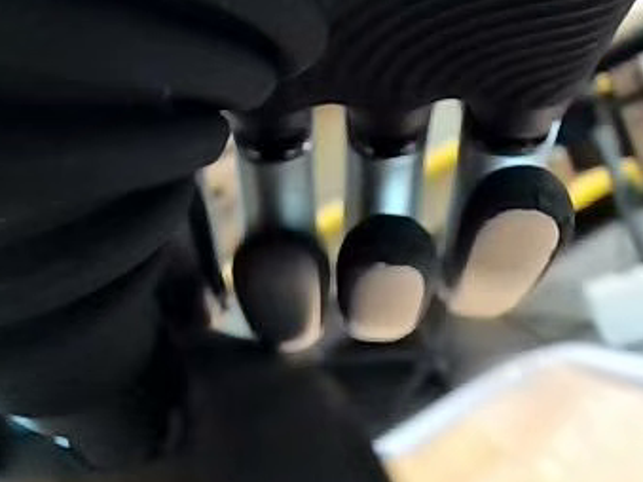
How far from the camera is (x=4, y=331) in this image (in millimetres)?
72

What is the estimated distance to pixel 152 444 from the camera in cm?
10.6

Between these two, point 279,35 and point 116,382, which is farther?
point 116,382

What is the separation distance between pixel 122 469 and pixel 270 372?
0.036 meters

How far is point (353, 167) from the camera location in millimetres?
113

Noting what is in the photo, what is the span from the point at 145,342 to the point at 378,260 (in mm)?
46

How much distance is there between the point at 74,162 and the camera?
6.1 centimetres

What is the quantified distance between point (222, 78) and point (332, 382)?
0.067 m

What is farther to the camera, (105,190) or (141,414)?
(141,414)

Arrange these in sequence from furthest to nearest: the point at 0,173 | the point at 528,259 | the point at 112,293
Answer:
the point at 528,259 → the point at 112,293 → the point at 0,173

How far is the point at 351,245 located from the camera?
0.116m

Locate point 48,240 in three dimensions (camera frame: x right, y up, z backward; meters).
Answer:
(-0.032, 0.000, -0.067)

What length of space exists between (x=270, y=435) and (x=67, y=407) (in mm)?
35

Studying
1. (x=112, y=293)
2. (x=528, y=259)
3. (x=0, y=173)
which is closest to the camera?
(x=0, y=173)

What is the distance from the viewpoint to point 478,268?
0.364 feet

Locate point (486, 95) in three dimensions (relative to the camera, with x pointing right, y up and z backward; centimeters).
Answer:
(2.5, 2.2, -9.5)

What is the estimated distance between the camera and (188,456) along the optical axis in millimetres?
100

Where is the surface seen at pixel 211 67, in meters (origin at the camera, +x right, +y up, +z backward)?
(-0.012, 0.018, -0.065)

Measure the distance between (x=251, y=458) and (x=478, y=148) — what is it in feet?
0.226

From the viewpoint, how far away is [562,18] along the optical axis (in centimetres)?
8.2

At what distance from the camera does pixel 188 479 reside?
0.321 ft

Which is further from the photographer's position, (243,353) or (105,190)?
(243,353)
